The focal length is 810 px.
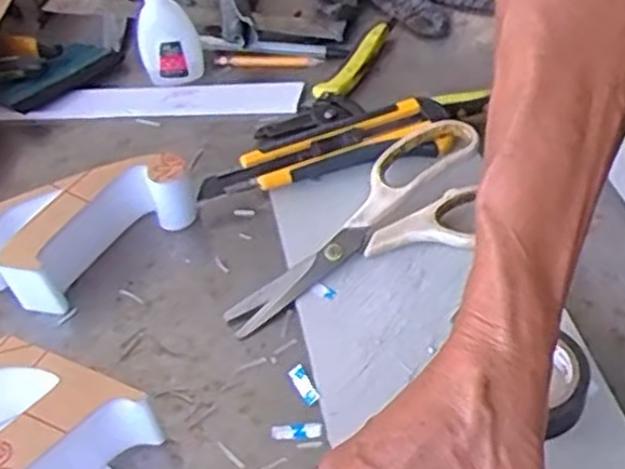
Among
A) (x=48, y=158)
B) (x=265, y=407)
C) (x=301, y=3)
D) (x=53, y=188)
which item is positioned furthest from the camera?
(x=301, y=3)

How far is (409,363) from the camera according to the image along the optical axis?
41.7 centimetres

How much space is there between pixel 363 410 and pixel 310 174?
17.2cm

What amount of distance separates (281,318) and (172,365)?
0.213 feet

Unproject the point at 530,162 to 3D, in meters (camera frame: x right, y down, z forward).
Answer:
(0.085, -0.028, 0.313)

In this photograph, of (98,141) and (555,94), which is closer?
(555,94)

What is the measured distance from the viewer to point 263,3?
70.1cm

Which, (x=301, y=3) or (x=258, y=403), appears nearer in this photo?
(x=258, y=403)

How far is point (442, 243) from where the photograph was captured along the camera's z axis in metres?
0.466

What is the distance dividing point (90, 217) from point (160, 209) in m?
0.046

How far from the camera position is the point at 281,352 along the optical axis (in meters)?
0.436

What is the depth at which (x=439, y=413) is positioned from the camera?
0.957 feet

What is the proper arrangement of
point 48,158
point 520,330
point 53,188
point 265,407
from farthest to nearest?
point 48,158
point 53,188
point 265,407
point 520,330

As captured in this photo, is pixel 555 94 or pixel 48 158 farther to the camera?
pixel 48 158

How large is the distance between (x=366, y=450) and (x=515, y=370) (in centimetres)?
6.2

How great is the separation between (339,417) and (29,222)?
0.714 ft

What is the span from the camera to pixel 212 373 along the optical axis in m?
0.431

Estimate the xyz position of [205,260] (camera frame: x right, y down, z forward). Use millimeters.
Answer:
(-65, 16, 493)

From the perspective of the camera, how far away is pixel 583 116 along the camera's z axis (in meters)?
0.318

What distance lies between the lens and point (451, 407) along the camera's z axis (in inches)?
11.45

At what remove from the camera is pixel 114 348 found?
0.453m

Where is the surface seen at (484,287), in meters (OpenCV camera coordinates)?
(0.066, 0.021, 0.309)

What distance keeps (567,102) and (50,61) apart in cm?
45.1
